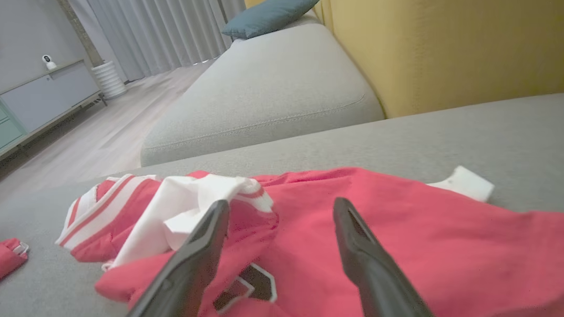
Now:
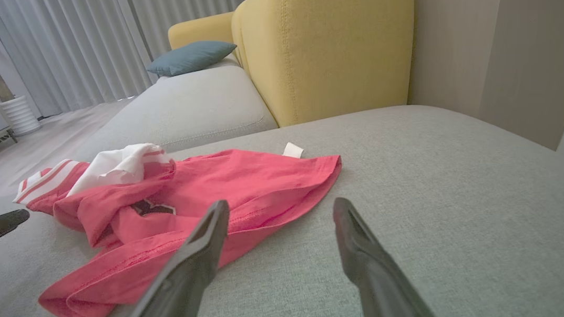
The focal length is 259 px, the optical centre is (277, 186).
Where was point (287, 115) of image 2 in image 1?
[403, 95]
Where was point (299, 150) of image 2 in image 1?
[485, 185]
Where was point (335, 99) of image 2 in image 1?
[485, 74]
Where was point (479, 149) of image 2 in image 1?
out of view
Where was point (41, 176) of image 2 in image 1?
[96, 201]
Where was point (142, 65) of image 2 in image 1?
[217, 28]
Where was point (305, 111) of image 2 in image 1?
[434, 90]
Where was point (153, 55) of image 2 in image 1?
[227, 16]
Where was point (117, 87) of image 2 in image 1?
[193, 51]
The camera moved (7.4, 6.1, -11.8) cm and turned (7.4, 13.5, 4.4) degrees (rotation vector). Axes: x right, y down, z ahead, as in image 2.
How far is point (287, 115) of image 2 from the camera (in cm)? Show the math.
In image 1: (403, 95)
Lens distortion: small
With the camera's turn undone = (403, 95) rotated by (-7.4, -13.5, -4.4) degrees = (326, 130)
Parallax in x = 326 − 287 = 39 px
Pixels from centre = 326 − 277 = 49 px
Depth = (focal length × move right − pixels from centre × move ahead) ÷ parallax = (259 × 7.4 − 49 × (-11.8)) ÷ 39 = (1916.6 − (-578.2)) ÷ 39 = 2494.8 ÷ 39 = 64.0 cm
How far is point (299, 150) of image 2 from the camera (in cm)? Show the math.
In image 1: (485, 185)
Lens distortion: small
With the camera's turn undone = (485, 185) rotated by (-7.4, -13.5, -4.4) degrees = (400, 205)
Parallax in x = 400 − 299 = 101 px
Pixels from centre = 400 − 277 = 123 px
Depth = (focal length × move right − pixels from centre × move ahead) ÷ parallax = (259 × 7.4 − 123 × (-11.8)) ÷ 101 = (1916.6 − (-1451.4)) ÷ 101 = 3368 ÷ 101 = 33.3 cm
